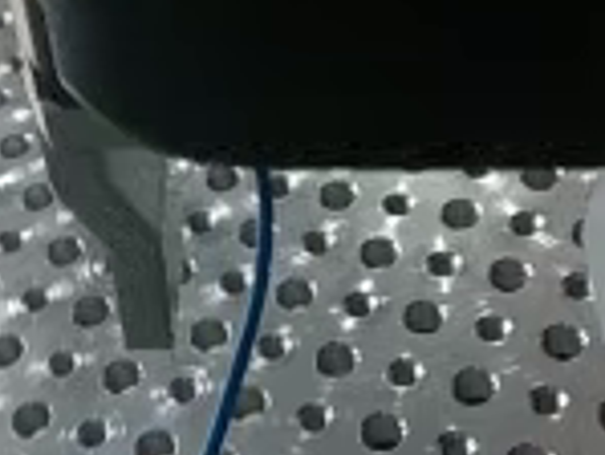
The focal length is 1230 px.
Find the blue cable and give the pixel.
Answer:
(213, 444)

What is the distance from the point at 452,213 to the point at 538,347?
39 millimetres

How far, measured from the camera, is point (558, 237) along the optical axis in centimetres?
25.8

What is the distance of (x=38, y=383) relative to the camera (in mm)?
255

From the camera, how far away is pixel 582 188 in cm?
26.5

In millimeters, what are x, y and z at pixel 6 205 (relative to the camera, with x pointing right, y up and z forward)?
(-70, 5, 291)

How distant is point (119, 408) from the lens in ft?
0.815

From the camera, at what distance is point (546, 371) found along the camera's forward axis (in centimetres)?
23.7

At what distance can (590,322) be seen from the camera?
24.3 centimetres

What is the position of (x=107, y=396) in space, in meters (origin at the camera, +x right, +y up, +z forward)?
(-0.040, -0.035, 0.251)

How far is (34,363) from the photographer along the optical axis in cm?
25.9

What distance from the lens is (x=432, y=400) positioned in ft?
0.780
